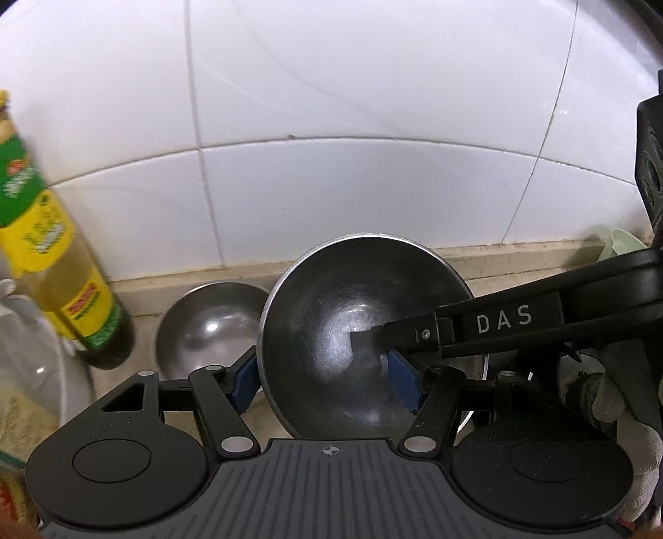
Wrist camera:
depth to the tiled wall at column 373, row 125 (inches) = 9
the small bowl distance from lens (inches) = 10
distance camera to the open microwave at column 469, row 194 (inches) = no open microwave visible
